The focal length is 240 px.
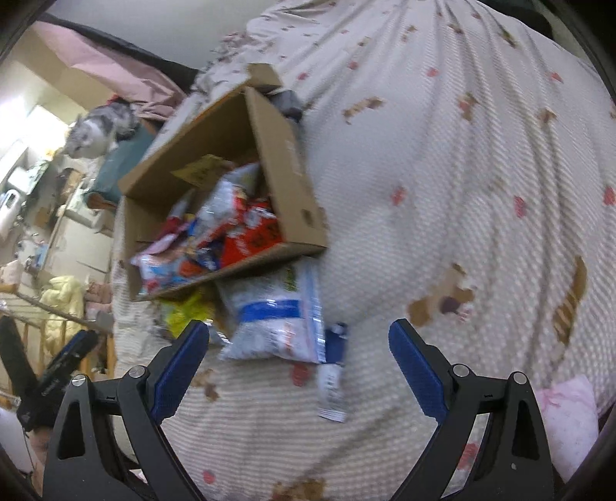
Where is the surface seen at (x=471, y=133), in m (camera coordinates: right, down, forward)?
(0.187, -0.133, 0.179)

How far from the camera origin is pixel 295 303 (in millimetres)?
218

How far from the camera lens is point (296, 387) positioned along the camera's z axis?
0.21 m

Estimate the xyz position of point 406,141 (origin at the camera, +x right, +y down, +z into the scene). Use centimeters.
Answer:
(12.7, -13.5, 23.5)

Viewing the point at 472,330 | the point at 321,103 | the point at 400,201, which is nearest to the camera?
the point at 472,330

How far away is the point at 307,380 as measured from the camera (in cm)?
20.6

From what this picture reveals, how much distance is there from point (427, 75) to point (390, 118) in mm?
111

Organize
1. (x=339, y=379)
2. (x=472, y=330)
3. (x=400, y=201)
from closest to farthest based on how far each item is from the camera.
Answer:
1. (x=472, y=330)
2. (x=339, y=379)
3. (x=400, y=201)

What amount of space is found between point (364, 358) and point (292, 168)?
19.6 cm

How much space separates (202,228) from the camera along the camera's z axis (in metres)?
0.26

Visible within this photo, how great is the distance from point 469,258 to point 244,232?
8.47 inches

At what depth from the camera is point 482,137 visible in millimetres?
174

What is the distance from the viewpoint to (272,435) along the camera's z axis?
7.58 inches

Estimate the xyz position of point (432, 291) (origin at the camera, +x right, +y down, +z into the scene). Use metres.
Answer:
(0.114, 0.030, 0.176)

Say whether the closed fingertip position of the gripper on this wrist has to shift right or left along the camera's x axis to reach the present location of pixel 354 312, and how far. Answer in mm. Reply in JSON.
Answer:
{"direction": "right", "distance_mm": 49}

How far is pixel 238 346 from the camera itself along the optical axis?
0.692ft

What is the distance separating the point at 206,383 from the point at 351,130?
0.39 m

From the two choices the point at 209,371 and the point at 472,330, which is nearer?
the point at 472,330

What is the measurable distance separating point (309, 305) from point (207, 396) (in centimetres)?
19.0

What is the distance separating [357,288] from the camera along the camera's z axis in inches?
8.34

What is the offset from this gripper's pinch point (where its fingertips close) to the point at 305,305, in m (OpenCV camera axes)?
(0.006, 0.010, 0.090)

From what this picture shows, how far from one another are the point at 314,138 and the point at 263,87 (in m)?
0.11

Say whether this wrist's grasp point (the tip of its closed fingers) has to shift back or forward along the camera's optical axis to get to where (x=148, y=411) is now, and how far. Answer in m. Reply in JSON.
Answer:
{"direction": "back", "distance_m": 0.079}

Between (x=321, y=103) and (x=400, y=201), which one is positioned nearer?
(x=400, y=201)

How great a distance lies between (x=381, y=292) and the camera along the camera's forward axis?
19.8cm

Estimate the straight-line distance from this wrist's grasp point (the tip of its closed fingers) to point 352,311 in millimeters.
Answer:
93

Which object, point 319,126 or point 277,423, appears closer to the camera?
point 277,423
